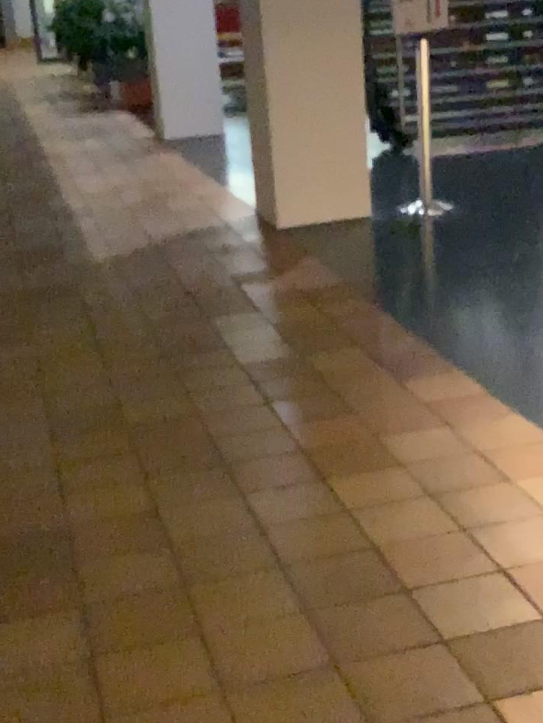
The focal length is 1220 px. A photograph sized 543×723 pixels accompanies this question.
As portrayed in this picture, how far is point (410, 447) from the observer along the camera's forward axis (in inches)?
149

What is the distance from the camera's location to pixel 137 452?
3.92 m

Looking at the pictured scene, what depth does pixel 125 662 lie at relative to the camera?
2.73 m

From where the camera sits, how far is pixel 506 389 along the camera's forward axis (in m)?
4.22

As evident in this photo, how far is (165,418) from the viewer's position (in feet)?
13.8

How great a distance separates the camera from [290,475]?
3.64m

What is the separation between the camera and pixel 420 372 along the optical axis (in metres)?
4.46
